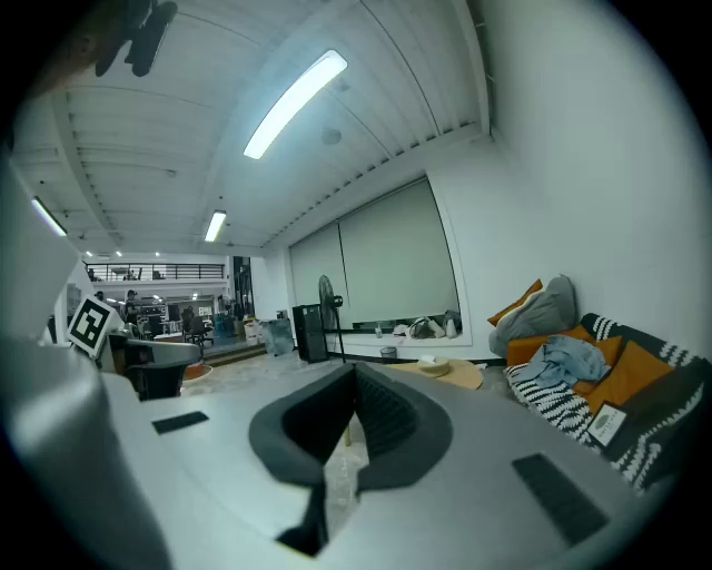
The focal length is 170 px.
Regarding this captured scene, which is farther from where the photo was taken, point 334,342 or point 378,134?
point 334,342

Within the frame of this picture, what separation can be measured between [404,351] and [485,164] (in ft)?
8.469

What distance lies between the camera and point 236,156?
1466 millimetres

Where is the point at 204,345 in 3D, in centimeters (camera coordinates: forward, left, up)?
(345.9, 404.0, -170.9)

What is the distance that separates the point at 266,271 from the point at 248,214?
2.045 meters

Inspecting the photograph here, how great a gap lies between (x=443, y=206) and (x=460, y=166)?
1.919 ft

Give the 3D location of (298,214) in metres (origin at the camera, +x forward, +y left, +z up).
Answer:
(3.212, 1.144, 1.390)

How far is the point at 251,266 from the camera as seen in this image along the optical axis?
5099 mm

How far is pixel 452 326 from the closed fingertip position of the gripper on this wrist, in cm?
207.0

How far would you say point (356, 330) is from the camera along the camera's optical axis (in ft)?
9.387

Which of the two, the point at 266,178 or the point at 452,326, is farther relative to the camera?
the point at 266,178

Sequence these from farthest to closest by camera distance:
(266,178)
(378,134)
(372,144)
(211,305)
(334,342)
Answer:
(211,305), (334,342), (266,178), (372,144), (378,134)

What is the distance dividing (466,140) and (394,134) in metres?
0.919

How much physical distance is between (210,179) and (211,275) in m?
5.503

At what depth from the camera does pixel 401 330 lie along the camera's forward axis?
7.490 feet

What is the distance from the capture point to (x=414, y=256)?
2.263 meters

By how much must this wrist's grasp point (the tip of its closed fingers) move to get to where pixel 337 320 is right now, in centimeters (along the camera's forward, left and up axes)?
(214.3, 22.4, -46.5)

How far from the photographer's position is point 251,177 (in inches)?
74.81

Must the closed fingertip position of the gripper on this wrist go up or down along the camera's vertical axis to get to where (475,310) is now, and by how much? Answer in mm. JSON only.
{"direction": "down", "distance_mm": 258}

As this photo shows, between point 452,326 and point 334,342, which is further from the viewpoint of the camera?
point 334,342

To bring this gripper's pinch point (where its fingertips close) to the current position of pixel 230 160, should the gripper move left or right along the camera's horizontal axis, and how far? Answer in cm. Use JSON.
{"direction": "left", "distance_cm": 148.7}

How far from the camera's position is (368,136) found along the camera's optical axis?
1.649 meters

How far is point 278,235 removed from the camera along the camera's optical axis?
12.706 feet

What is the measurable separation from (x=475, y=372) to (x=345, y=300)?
91.58 inches

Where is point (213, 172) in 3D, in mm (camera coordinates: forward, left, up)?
(1520, 1794, 1397)

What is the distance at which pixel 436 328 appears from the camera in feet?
6.168

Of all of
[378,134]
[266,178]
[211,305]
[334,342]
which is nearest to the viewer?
[378,134]
